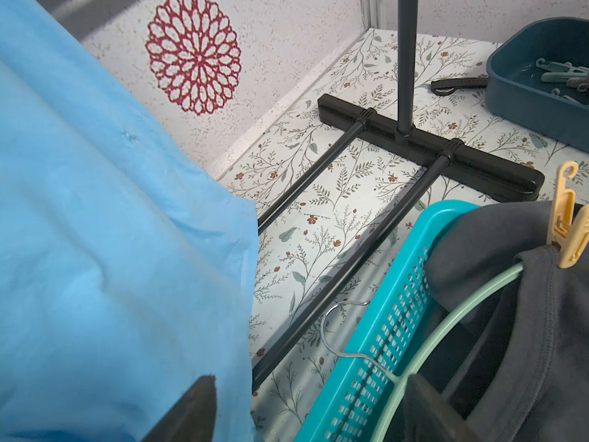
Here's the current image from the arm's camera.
The whitish clothespin at (568, 233) lies ahead of the gripper tips, along the gripper axis, by 11.2 cm.
The whitish clothespin at (568, 233) lies to the gripper's right.
